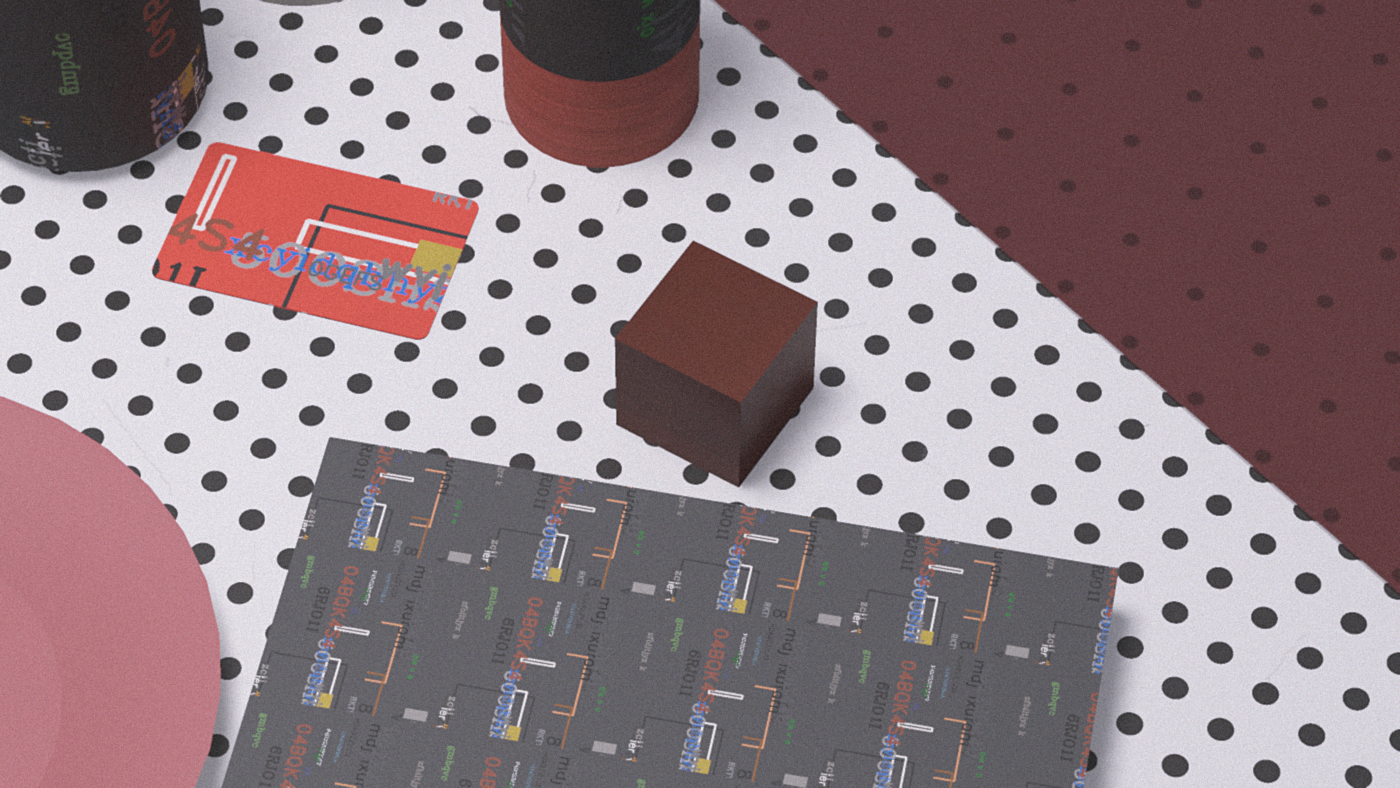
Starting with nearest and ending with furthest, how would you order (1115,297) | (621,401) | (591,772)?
(591,772) → (621,401) → (1115,297)

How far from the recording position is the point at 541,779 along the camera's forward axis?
3.549ft

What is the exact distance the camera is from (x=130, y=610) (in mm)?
1124

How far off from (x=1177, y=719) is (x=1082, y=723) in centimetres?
3.9

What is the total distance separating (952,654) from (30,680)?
0.252 metres

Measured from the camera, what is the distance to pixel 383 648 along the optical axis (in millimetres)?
1106

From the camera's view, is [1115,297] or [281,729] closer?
[281,729]

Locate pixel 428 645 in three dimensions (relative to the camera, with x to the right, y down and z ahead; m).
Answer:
(-0.074, 0.068, 1.106)

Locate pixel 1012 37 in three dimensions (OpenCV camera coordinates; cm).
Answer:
(18.9, -21.5, 246.9)

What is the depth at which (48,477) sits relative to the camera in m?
1.148

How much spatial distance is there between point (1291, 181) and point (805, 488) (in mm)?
1289

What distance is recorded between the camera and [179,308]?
1.201 metres

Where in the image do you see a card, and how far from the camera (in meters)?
[316, 240], 1.215 meters

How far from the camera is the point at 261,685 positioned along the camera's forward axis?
109.8 cm

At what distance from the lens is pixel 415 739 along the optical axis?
1089 mm

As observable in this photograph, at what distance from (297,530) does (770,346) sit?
14.4cm

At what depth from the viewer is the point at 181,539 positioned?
1.132 metres

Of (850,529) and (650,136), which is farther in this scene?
(650,136)
